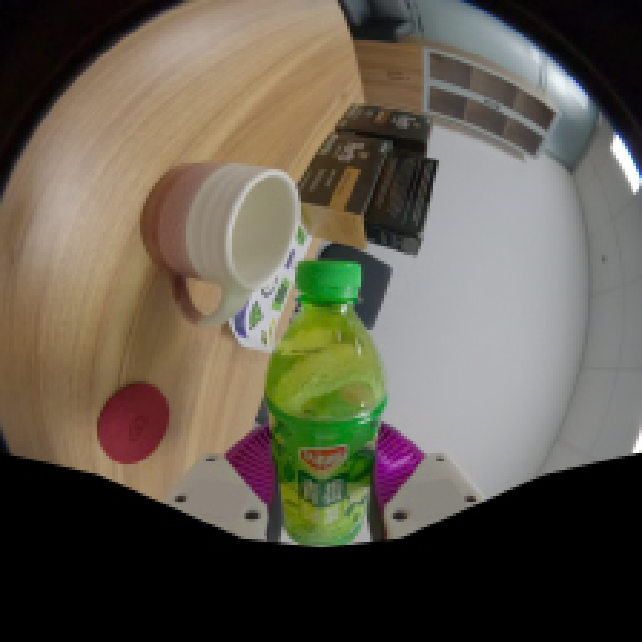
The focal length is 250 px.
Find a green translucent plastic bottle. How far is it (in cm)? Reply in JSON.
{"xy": [325, 376], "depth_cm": 9.0}
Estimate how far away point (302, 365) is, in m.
0.09
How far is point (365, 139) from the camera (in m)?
0.28
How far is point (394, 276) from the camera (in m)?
1.42
